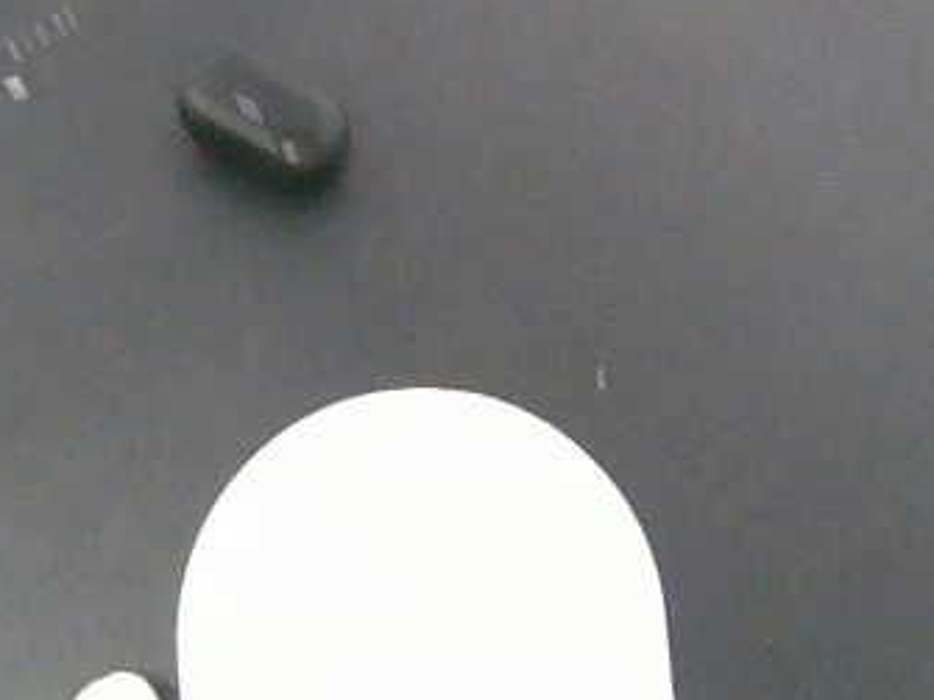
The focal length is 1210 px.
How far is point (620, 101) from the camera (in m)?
0.47
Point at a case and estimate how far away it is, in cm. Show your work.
Location: (266, 124)
Edge pixels: (186, 87), (344, 158)
Size in the image = sqrt((344 - 186)^2 + (158 - 87)^2) = 173 px
Real size ≈ 6.3 cm
Depth = focal length * real size / size in the image = 1210 * 6.3 / 173 = 44.1 cm
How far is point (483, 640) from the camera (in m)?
0.09
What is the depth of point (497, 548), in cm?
9.4
